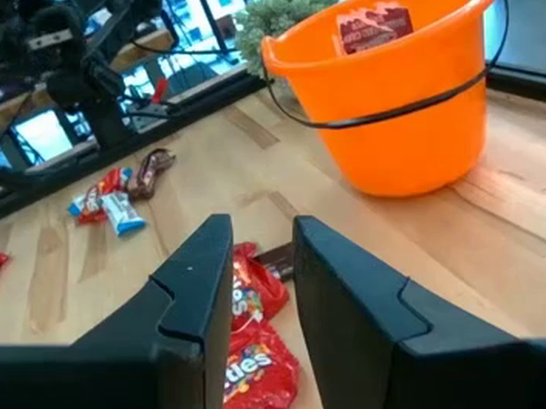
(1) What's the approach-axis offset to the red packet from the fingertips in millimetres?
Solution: Roughly 363 mm.
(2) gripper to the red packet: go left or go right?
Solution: The red packet? right.
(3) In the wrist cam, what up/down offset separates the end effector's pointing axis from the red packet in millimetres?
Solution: About 10 mm up.
